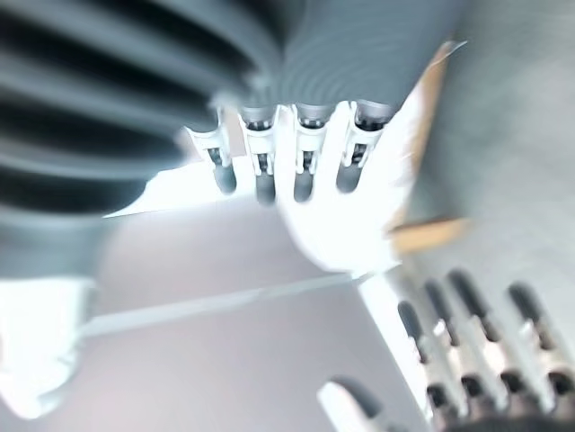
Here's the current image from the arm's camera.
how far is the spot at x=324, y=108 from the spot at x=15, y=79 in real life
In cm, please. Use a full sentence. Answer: The Euclidean distance from the spot at x=15, y=79 to the spot at x=324, y=108 measures 9.1 centimetres.
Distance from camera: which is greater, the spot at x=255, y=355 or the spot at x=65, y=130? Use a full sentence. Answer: Comparing the spot at x=65, y=130 and the spot at x=255, y=355, the more distant object is the spot at x=255, y=355.
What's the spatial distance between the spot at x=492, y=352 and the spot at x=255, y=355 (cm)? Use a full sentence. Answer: The direct distance between the spot at x=492, y=352 and the spot at x=255, y=355 works out to 70.9 centimetres.
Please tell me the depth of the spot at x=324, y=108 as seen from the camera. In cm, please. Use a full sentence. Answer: From where the picture was taken, the spot at x=324, y=108 is about 10.6 centimetres away.
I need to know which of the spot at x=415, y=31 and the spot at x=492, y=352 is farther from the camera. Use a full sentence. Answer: In terms of distance to the camera, between the spot at x=415, y=31 and the spot at x=492, y=352 the larger belongs to the spot at x=492, y=352.
